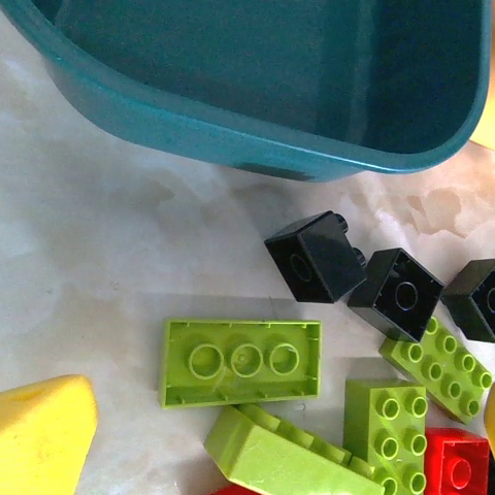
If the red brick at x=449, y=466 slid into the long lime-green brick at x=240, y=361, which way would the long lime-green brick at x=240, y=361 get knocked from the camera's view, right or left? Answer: left
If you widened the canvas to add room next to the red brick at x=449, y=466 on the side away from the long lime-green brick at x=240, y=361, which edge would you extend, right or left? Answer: right
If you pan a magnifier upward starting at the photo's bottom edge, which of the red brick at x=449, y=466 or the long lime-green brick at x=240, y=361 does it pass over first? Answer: the red brick
